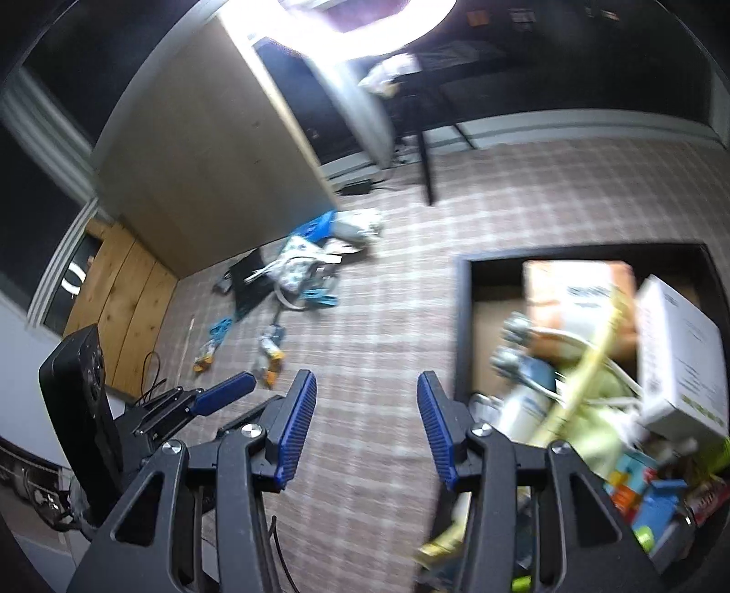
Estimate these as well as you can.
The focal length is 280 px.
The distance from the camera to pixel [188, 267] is 623 mm.
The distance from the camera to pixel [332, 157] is 515 mm.
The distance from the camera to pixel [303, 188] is 412 mm.
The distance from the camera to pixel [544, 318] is 195 mm.
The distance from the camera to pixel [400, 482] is 226 mm.
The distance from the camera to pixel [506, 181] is 338 mm.
